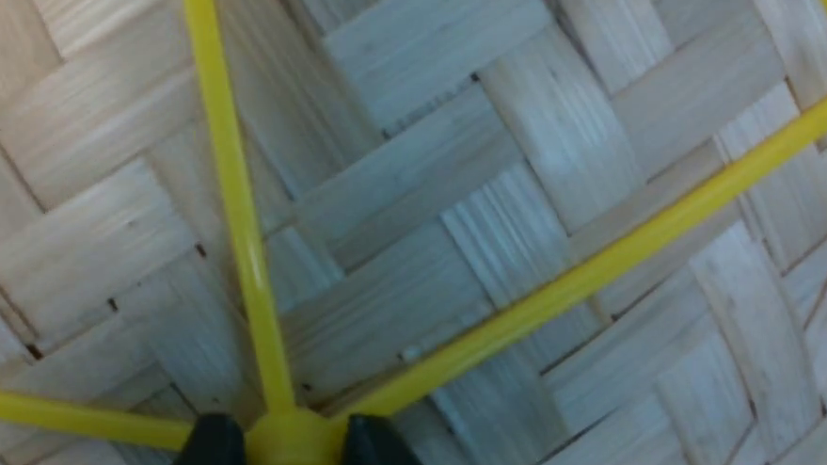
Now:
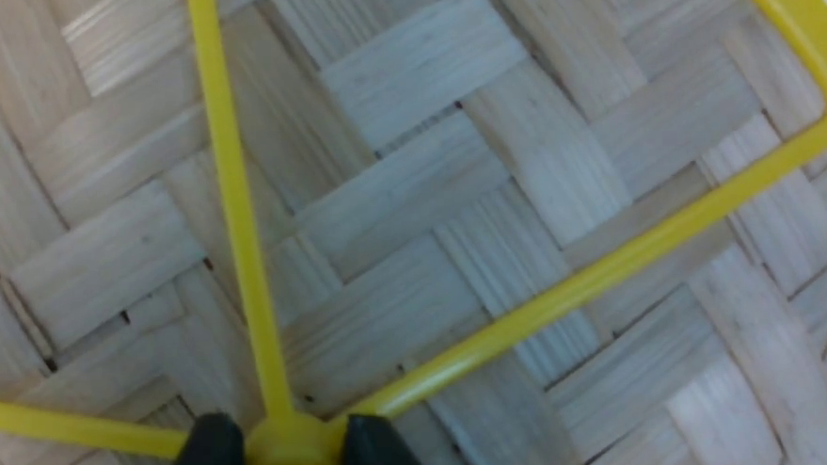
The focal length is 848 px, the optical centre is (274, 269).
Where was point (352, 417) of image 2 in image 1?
on the gripper
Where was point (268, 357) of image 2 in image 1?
moved
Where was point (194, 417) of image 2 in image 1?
moved
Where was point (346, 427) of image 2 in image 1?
on the gripper
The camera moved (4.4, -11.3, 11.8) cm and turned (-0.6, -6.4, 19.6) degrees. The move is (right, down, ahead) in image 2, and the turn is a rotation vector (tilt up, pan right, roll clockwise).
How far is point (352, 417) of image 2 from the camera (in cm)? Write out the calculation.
Match in image 1: it moves with the camera, so can't triangulate
Depth ≈ 11.5 cm
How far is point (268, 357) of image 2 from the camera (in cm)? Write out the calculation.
Match in image 1: it moved, so can't triangulate
Depth ≈ 12.2 cm
